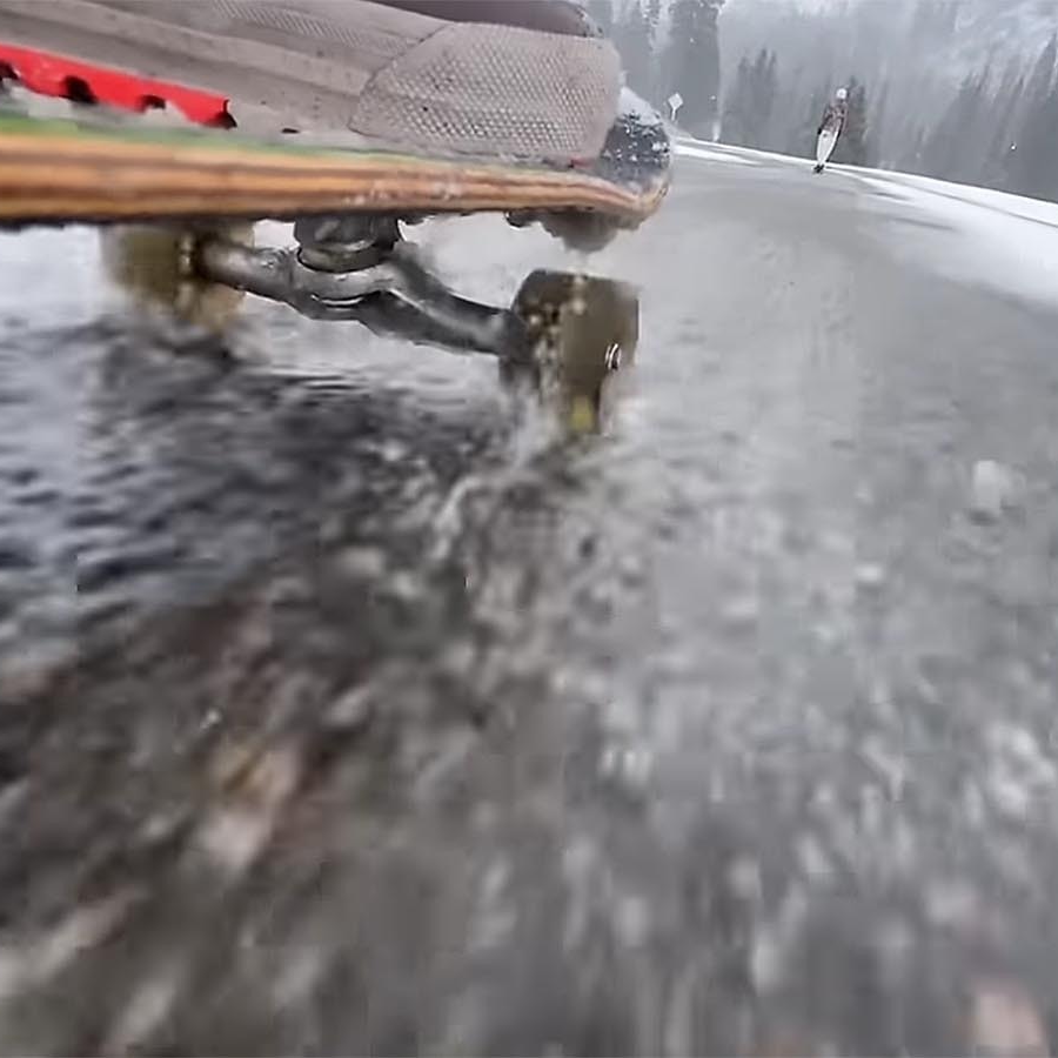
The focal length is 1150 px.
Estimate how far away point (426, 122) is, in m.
0.305
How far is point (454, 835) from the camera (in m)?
0.228
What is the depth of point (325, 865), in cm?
21.8
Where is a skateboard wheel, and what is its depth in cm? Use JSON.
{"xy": [576, 341], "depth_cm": 41.0}
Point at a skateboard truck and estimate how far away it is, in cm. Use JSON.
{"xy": [426, 313], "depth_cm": 40.7}
